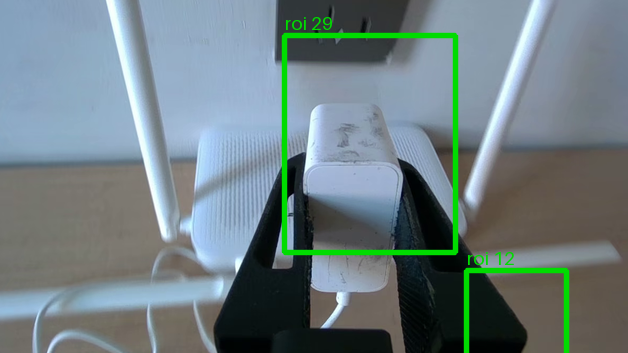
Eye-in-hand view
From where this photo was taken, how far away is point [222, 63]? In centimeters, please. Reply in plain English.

Point [222, 63] lies at roughly 26.3 cm from the camera.

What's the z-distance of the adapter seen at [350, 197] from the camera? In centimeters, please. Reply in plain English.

The depth of the adapter seen at [350, 197] is 10.5 cm.

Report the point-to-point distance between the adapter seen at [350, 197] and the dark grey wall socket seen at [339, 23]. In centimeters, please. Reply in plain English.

The distance from the adapter seen at [350, 197] to the dark grey wall socket seen at [339, 23] is 18.0 cm.

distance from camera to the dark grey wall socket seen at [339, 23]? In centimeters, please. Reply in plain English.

Along the camera's viewing axis, the dark grey wall socket seen at [339, 23] is 24.3 cm out.

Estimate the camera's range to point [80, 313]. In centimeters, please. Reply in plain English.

Point [80, 313] sits 23.3 cm from the camera.

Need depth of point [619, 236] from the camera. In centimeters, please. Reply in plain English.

The distance between the lens and point [619, 236] is 29.0 cm.

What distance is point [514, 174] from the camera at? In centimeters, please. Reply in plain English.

Measured from the camera, point [514, 174] is 32.9 cm away.

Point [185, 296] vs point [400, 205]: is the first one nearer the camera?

No.

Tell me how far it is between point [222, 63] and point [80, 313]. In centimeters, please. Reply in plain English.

Measured point to point, point [222, 63] and point [80, 313] are 20.4 cm apart.

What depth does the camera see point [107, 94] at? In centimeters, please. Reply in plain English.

The estimated depth of point [107, 94] from the camera is 26.6 cm.

